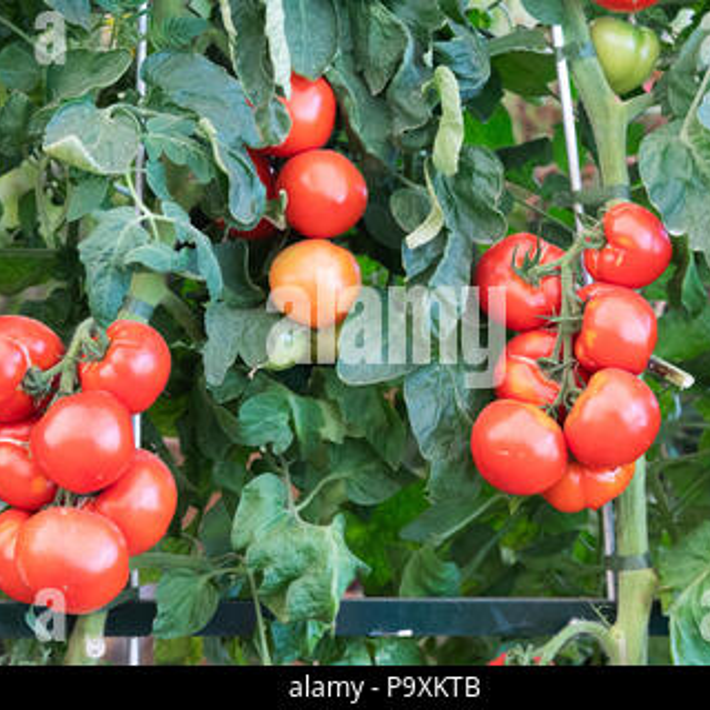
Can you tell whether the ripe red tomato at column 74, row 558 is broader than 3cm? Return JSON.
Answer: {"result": true}
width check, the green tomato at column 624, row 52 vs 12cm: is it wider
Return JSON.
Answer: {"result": false}
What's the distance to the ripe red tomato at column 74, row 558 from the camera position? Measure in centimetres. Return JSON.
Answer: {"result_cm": 97.0}
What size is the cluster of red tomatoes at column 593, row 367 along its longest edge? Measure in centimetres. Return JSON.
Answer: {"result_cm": 19.5}
